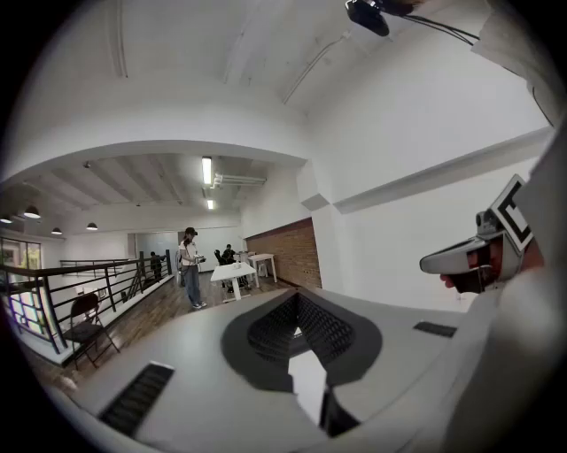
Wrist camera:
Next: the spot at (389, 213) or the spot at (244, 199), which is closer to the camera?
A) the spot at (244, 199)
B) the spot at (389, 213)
B) the spot at (389, 213)
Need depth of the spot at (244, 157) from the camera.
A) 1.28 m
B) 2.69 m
A) 1.28 m
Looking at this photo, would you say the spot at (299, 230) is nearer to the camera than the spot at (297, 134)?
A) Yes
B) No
B) No
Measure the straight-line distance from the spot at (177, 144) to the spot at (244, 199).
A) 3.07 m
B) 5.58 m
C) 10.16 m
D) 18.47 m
A) 3.07 m
